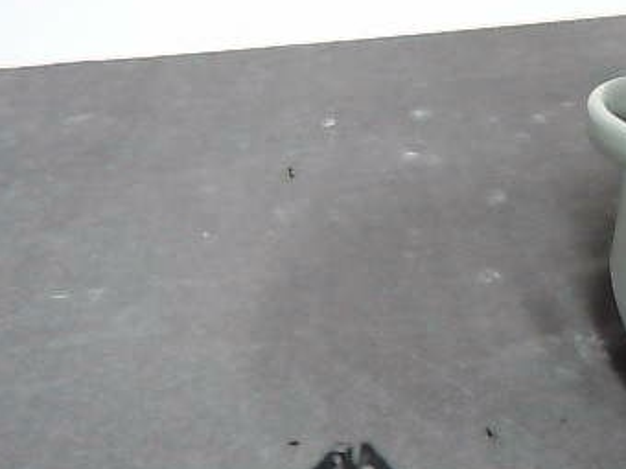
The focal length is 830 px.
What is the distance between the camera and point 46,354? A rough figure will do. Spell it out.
three hundred seventy-one millimetres
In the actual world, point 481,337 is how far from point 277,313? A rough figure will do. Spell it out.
ninety-four millimetres
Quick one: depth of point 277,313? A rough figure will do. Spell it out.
three hundred eighty-two millimetres
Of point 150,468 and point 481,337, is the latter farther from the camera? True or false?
true
